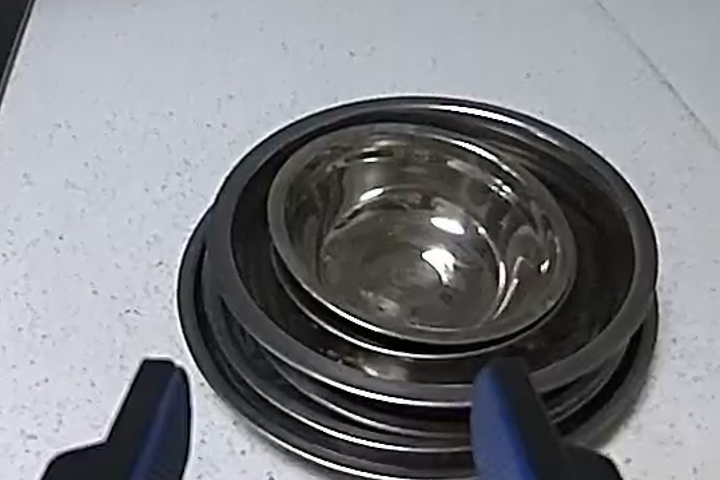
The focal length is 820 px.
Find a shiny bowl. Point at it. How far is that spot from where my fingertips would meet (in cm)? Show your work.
Where the fingertips would meet: pixel (334, 374), depth ≈ 13.1 cm
Shiny bowl: pixel (414, 231), depth ≈ 36.7 cm
Forward = object depth - fingertip depth = 36.7 - 13.1 = 23.6 cm
Right of the fingertips ≈ 3.6 cm
Down from the fingertips ≈ -0.3 cm
Distance = √(forward² + right² + down²) = √(23.6² + 3.6² + (-0.3)²) = 23.9 cm
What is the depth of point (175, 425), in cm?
10.7
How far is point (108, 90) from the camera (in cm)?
48.9
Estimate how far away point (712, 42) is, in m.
0.554
